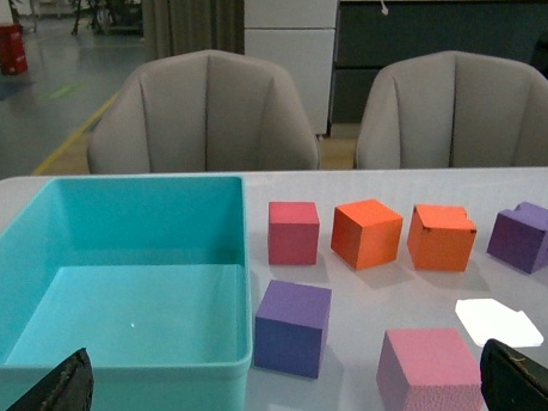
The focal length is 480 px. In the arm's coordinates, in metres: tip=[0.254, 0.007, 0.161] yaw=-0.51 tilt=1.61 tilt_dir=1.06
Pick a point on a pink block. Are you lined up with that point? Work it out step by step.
Pink block: at (430, 382)
Where the gripper would land, going straight down: below the image
Offset right in the image: about 0.142 m
Offset up in the image: about 0.174 m
Image right, in the arm's axes = (cos(yaw), sin(yaw)) = (cos(-0.51), sin(-0.51)) = (0.873, -0.488)
Image up, in the arm's axes = (-sin(yaw), cos(yaw)) = (0.488, 0.873)
Move = offset right * image right + offset up * image up = 0.142 * (0.873, -0.488) + 0.174 * (0.488, 0.873) = (0.209, 0.083) m
New position = tip + move = (0.254, 0.007) + (0.209, 0.083) = (0.463, 0.090) m
Distance to move = sqrt(0.209^2 + 0.083^2) = 0.225 m
Lined up (within 0.02 m)? 0.225 >= 0.02, so no
